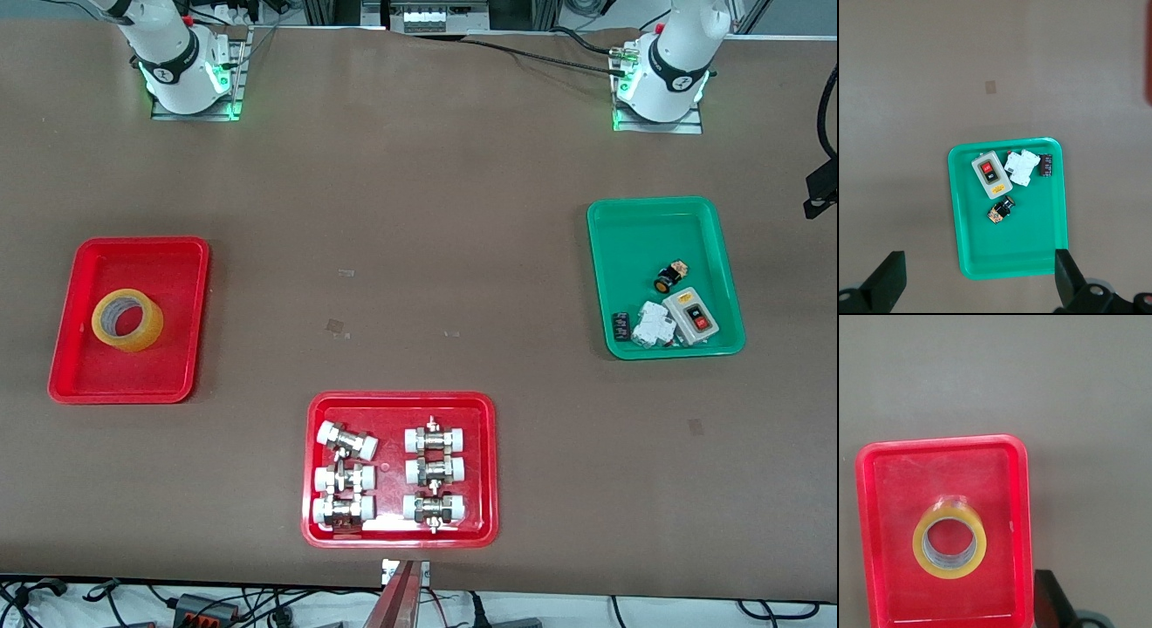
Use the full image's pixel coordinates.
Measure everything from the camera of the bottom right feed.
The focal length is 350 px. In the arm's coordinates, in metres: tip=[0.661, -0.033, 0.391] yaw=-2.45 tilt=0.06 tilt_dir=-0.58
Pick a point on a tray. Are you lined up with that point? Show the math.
Tray: pixel (944, 443)
Going straight down, the gripper lands at: (953, 474)
Gap right in the image ≈ -0.013 m
Gap up in the image ≈ 0.051 m
Image right, in the arm's axes = (cos(yaw), sin(yaw)) = (cos(-2.45), sin(-2.45)) = (-0.770, -0.638)
Image up, in the arm's axes = (-sin(yaw), cos(yaw)) = (0.638, -0.770)
Move = gap right × image right + gap up × image up = -0.013 × (-0.770, -0.638) + 0.051 × (0.638, -0.770) = (0.043, -0.031) m
Goal = tip + move = (0.661, -0.033) + (0.043, -0.031) = (0.704, -0.064) m
Length of the move = √(0.043² + (-0.031)²) = 0.053 m
Lined up (within 0.02 m)? 0.053 ≥ 0.02, so no
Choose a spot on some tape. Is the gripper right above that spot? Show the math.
Tape: pixel (949, 547)
Going straight down, the gripper lands at: (953, 474)
Gap right in the image ≈ -0.009 m
Gap up in the image ≈ -0.124 m
Image right, in the arm's axes = (cos(yaw), sin(yaw)) = (cos(-2.45), sin(-2.45)) = (-0.770, -0.638)
Image up, in the arm's axes = (-sin(yaw), cos(yaw)) = (0.638, -0.770)
Move = gap right × image right + gap up × image up = -0.009 × (-0.770, -0.638) + (-0.124) × (0.638, -0.770) = (-0.072, 0.101) m
Goal = tip + move = (0.661, -0.033) + (-0.072, 0.101) = (0.589, 0.068) m
Length of the move = √((-0.072)² + 0.101²) = 0.124 m
Lined up (within 0.02 m)? 0.124 ≥ 0.02, so no
